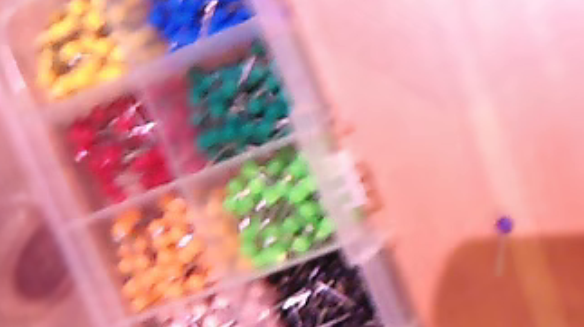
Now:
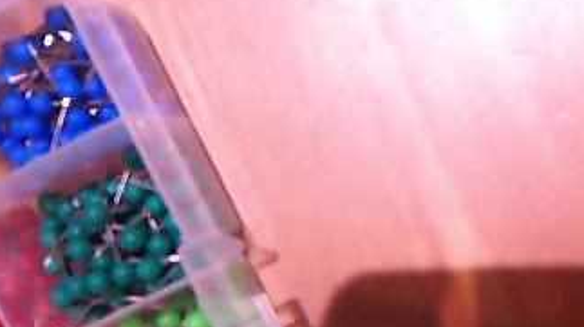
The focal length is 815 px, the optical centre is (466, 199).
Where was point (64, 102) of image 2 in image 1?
[212, 2]
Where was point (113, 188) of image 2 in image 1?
[243, 68]
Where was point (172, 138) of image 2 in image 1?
[289, 34]
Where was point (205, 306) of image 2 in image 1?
[303, 156]
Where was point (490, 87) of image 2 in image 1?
[519, 16]
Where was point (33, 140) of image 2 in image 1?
[186, 28]
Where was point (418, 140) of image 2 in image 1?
[462, 52]
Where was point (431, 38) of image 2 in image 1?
out of view
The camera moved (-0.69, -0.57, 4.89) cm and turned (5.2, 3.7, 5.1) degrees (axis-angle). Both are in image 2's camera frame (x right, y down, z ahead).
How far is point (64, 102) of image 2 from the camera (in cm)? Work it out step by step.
Same point in image 1: (212, 2)
Lens distortion: small
With the camera's turn undone = (212, 2) rotated by (-5.2, -3.7, -5.1) degrees = (144, 101)
Disparity in x = 144 − 64 = 80 px
Pixels from centre = 144 − 466 = -322 px
Depth = (focal length × move right − pixels from centre × move ahead) ÷ disparity = (815 × (-0.69) − (-322) × 4.89) ÷ 80 = (-562.35 − (-1574.58)) ÷ 80 = 1012.23 ÷ 80 = 12.7 cm
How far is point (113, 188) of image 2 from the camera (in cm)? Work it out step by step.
Same point in image 1: (243, 68)
Lens distortion: small
With the camera's turn undone = (243, 68) rotated by (-5.2, -3.7, -5.1) degrees = (180, 164)
Disparity in x = 180 − 113 = 67 px
Pixels from centre = 180 − 466 = -286 px
Depth = (focal length × move right − pixels from centre × move ahead) ÷ disparity = (815 × (-0.69) − (-286) × 4.89) ÷ 67 = (-562.35 − (-1398.54)) ÷ 67 = 836.19 ÷ 67 = 12.5 cm
